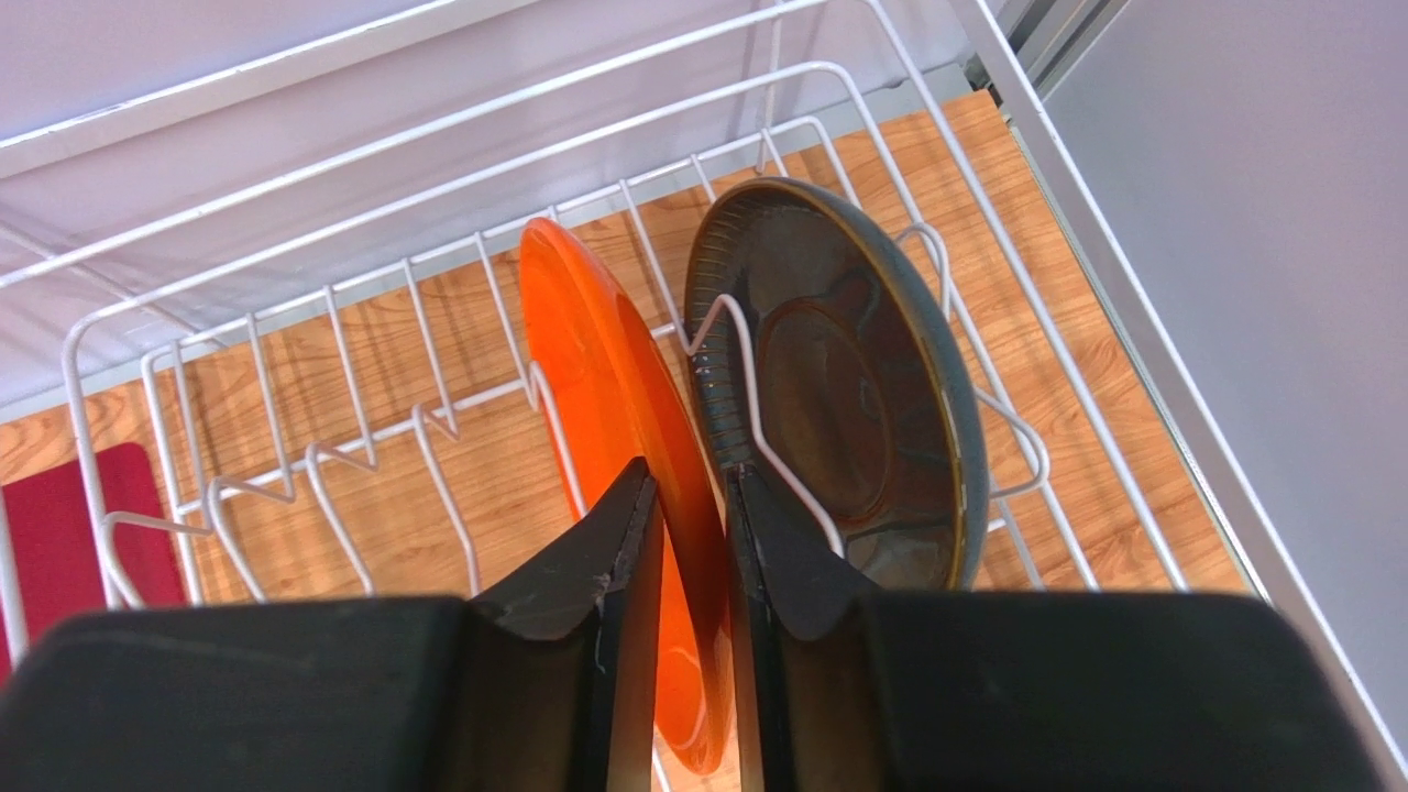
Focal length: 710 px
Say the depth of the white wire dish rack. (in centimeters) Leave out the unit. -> 25.8
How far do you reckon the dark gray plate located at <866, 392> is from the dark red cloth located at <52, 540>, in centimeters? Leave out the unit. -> 28.9
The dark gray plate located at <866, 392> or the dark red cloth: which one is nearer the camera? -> dark gray plate
